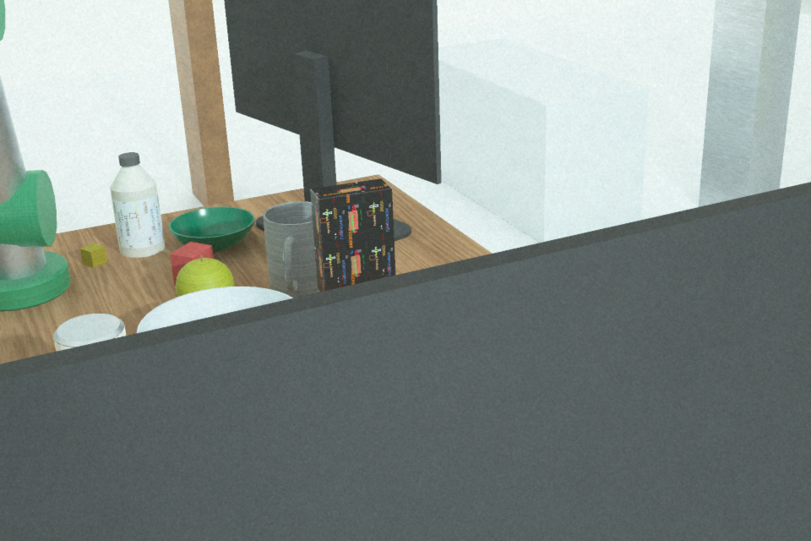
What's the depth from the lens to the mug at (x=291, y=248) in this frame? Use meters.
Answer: approx. 1.36 meters
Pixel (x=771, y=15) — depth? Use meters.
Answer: approx. 2.96 meters
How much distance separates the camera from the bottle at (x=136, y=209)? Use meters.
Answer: approx. 1.55 meters
